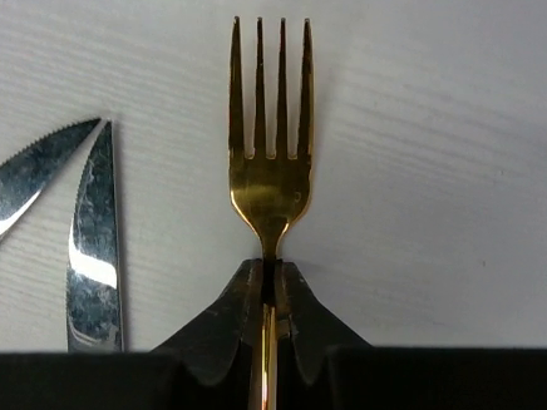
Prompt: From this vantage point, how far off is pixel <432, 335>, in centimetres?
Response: Its depth is about 15.6cm.

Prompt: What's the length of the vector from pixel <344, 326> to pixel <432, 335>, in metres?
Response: They're about 0.077m apart.

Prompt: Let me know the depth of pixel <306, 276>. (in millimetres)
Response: 150mm.

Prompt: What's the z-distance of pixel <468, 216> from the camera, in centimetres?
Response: Pixel <468, 216> sits about 14.5cm away.

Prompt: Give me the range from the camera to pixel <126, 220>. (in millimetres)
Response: 145mm from the camera.

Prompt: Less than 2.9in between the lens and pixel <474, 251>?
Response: No

